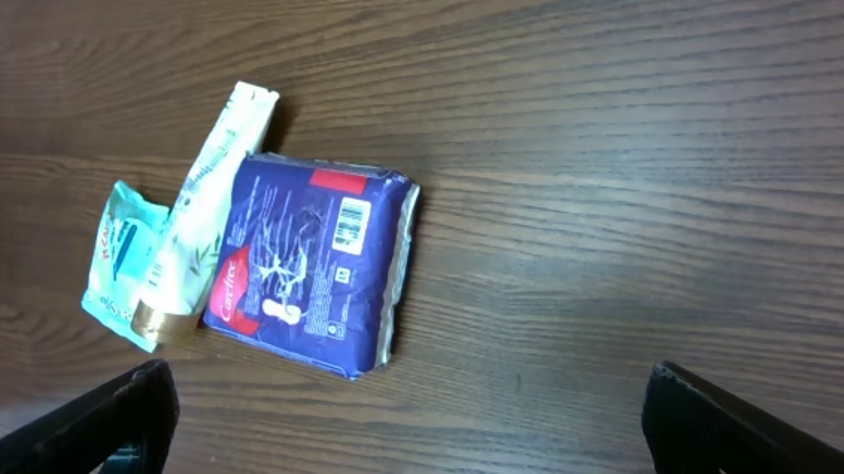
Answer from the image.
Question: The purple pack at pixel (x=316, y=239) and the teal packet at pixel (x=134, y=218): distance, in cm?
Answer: ~20.1 centimetres

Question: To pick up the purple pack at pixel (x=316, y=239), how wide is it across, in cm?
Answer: I'd say 12.4 centimetres.

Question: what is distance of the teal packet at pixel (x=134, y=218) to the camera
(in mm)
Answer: Depth: 404 millimetres.

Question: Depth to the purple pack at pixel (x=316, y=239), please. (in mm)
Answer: The depth is 300 millimetres.

